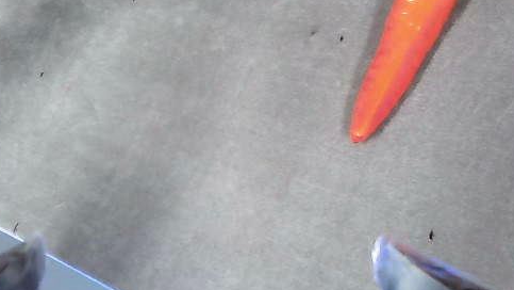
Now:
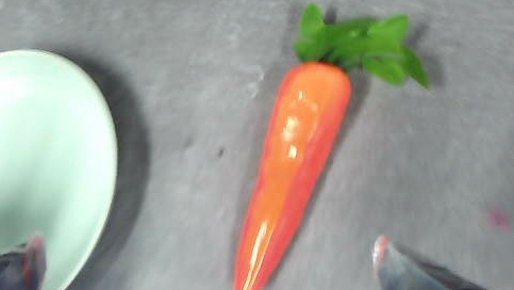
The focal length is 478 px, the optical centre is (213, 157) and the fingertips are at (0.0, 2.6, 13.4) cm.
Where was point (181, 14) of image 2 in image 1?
out of view
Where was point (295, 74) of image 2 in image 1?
out of view
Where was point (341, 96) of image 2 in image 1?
out of view
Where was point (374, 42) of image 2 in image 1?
out of view
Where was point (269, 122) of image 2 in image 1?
[390, 7]
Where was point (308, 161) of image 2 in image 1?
[423, 34]
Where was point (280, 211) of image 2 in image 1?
[395, 73]
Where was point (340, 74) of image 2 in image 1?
out of view
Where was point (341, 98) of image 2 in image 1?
out of view
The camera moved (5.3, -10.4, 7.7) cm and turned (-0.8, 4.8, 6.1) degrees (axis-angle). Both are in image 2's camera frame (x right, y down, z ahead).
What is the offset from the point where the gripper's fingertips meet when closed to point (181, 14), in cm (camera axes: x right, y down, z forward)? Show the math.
Match in image 1: out of view, so can't triangulate
Estimated depth ≈ 34.8 cm
Right of the camera = (x − centre x) × depth / focal length = (181 − 213) × 34.8 / 478 = -2.3 cm
Down from the camera = (y − centre y) × depth / focal length = (14 − 157) × 34.8 / 478 = -10.4 cm
From the fingertips = (right, down, depth) − fingertips = (-2.3, -10.4, 34.8) − (0.0, 2.6, 13.4) = (-2.3, -13.0, 21.4) cm
Is that point where the fingertips would close? no
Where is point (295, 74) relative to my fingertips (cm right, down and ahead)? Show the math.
Match in image 1: out of view, so can't triangulate
Estimated depth ≈ 26.8 cm
Right of the camera = (x − centre x) × depth / focal length = (295 − 213) × 26.8 / 478 = 4.6 cm
Down from the camera = (y − centre y) × depth / focal length = (74 − 157) × 26.8 / 478 = -4.7 cm
From the fingertips = (right, down, depth) − fingertips = (4.6, -4.7, 26.8) − (0.0, 2.6, 13.4) = (4.6, -7.3, 13.4) cm
Is that point where the fingertips would close? no
